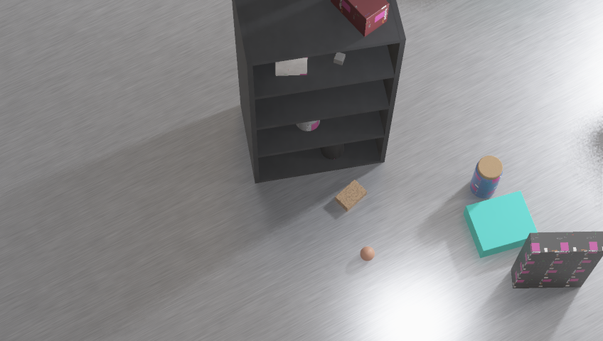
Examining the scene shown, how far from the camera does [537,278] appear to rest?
3110mm

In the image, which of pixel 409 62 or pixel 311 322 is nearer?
pixel 311 322

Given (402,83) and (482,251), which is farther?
(402,83)

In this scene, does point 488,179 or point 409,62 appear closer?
point 488,179

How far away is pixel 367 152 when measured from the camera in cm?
332.7

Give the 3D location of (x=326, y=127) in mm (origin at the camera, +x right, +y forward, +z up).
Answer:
(66, 3172, 115)

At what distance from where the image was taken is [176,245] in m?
3.22

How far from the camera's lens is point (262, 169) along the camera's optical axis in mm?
3303

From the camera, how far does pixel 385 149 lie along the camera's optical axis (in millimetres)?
3251

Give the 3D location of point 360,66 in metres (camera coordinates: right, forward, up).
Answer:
(0.142, 2.869, 0.252)

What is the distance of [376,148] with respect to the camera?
131.21 inches

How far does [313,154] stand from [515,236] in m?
0.60

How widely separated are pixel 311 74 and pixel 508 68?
83.4 cm

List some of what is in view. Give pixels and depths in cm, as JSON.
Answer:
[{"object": "jar", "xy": [486, 177], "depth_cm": 316.2}]

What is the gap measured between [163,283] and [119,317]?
14.6cm

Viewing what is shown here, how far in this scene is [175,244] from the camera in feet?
10.57

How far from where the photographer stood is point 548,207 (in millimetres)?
3278

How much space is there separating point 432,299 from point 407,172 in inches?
14.81
